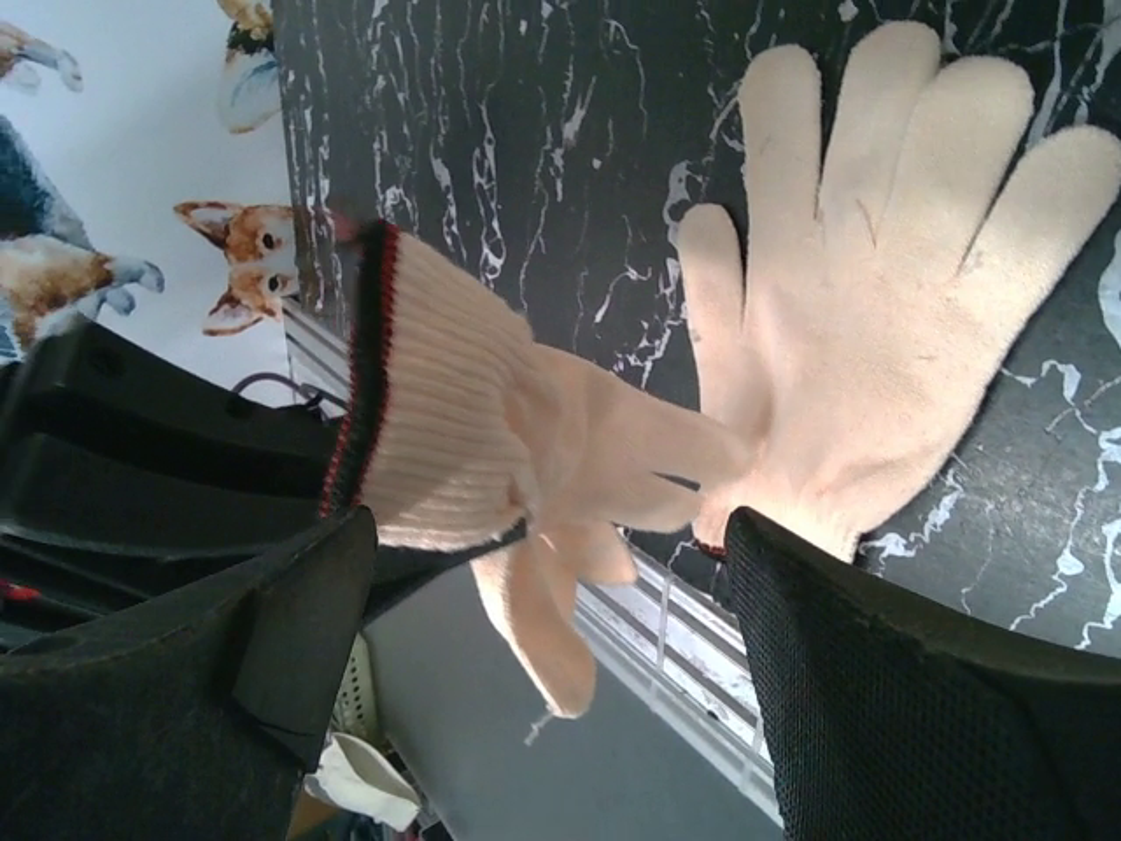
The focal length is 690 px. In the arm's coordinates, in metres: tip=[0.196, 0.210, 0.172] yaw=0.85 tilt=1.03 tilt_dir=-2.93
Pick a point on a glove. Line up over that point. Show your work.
Glove: pixel (897, 275)
Going straight down, the gripper lands at: (908, 402)
Offset right in the image ≈ -0.010 m
Offset up in the image ≈ 0.042 m
Image right, in the arm's axes = (cos(yaw), sin(yaw)) = (cos(0.85), sin(0.85)) = (0.660, 0.751)
Image up, in the arm's axes = (-sin(yaw), cos(yaw)) = (-0.751, 0.660)
Move = offset right · image right + offset up · image up = -0.010 · (0.660, 0.751) + 0.042 · (-0.751, 0.660) = (-0.038, 0.020) m
New position = tip + move = (0.196, 0.210) + (-0.038, 0.020) = (0.158, 0.230) m
Distance to move = √((-0.038)² + 0.020²) = 0.043 m
Lined up before the move (within 0.02 m)? 0.043 ≥ 0.02, so no
